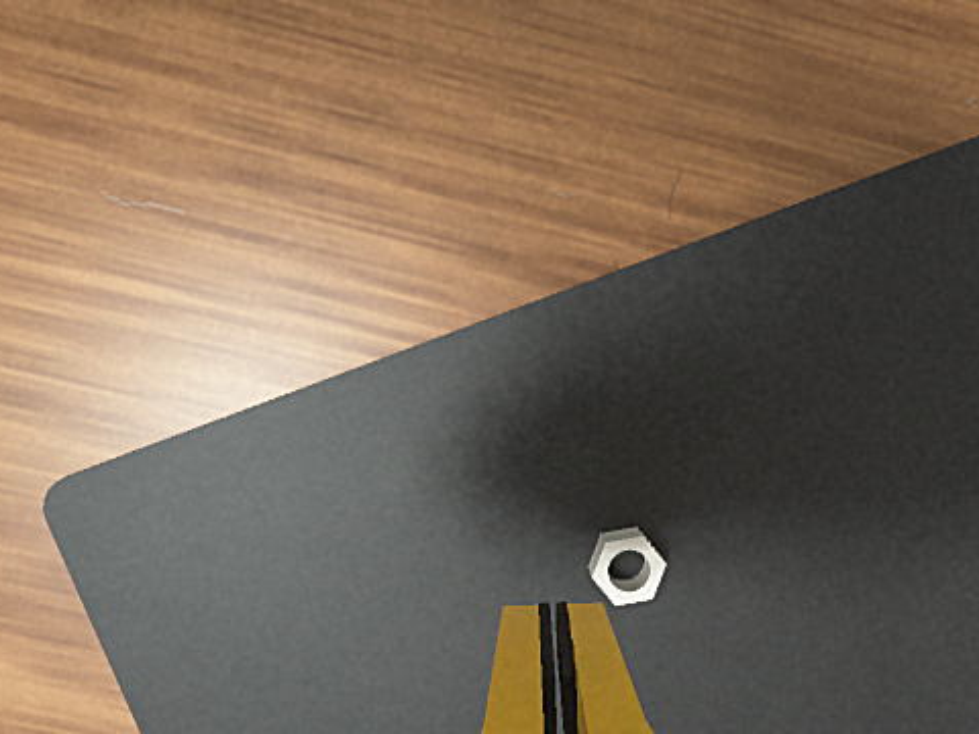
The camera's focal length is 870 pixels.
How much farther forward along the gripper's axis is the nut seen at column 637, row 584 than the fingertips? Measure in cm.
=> Looks like 4.8 centimeters.
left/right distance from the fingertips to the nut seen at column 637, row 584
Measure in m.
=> 0.022 meters right to line up with the nut seen at column 637, row 584.
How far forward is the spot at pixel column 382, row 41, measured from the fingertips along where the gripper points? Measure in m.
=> Around 0.051 meters to go.
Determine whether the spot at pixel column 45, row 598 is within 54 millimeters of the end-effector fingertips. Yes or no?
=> no
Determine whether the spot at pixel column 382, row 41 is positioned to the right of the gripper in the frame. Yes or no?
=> no
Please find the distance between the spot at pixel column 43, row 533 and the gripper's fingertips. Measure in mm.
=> Around 133 millimeters, I'd say.
